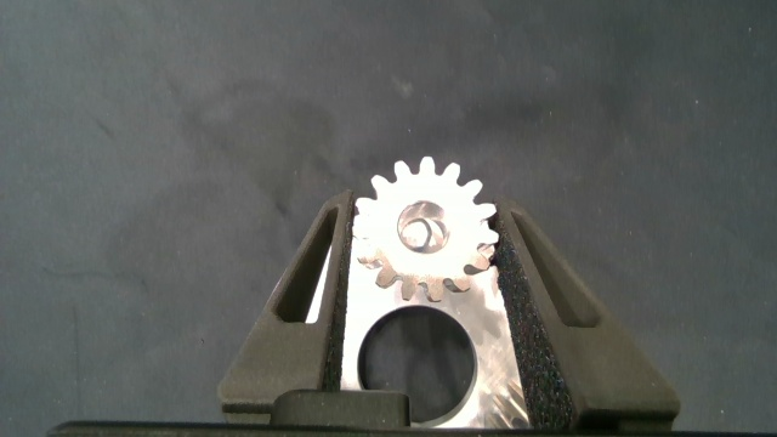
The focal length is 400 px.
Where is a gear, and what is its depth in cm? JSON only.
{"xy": [421, 226], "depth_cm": 11.7}
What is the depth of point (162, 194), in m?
0.181
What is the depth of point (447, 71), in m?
0.189
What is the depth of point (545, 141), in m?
0.185
